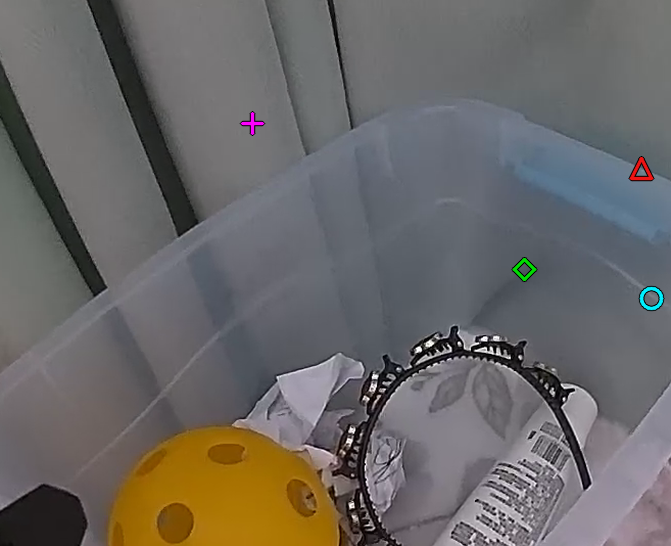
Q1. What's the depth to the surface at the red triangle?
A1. 0.297m, roughly.

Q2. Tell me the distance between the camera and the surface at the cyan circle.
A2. 0.334m, roughly.

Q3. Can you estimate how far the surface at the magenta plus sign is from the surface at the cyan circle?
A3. Roughly 0.280m in a straight line.

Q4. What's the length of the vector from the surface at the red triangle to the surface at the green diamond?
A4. I get 0.122m.

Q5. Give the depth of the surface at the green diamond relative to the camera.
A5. Estimated at 0.400m.

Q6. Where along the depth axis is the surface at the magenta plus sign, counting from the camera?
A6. I'd estimate 0.428m.

